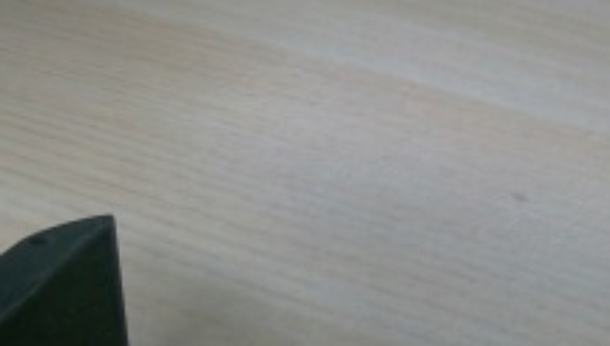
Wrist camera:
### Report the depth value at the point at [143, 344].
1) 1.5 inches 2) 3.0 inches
2) 3.0 inches

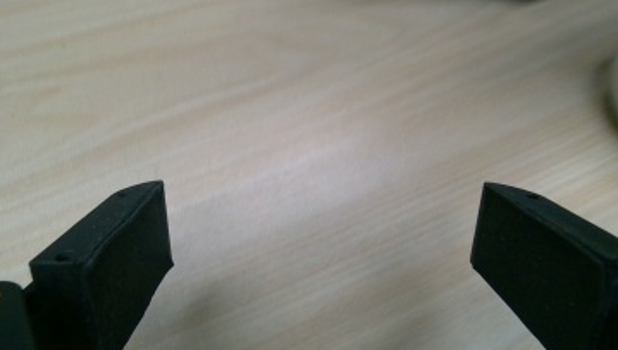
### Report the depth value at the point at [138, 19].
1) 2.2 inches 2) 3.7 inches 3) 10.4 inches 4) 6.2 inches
4) 6.2 inches

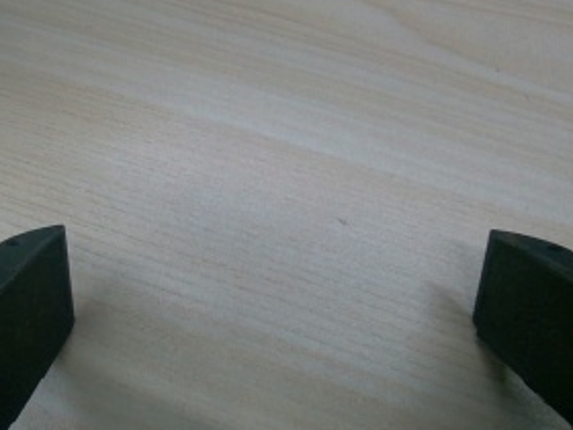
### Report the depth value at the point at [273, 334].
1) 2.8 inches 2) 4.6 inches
1) 2.8 inches

